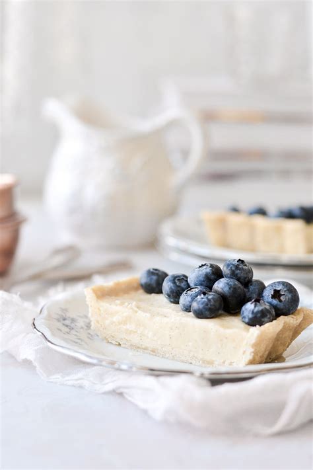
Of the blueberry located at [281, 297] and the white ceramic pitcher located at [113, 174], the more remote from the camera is the white ceramic pitcher.
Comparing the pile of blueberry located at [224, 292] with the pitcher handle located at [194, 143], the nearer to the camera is the pile of blueberry.
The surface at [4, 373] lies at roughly 49 centimeters from the camera.
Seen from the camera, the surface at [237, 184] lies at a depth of 100 centimeters.
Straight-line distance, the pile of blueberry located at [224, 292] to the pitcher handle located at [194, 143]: 31 centimeters.
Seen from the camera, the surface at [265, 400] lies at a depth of 44 centimeters.
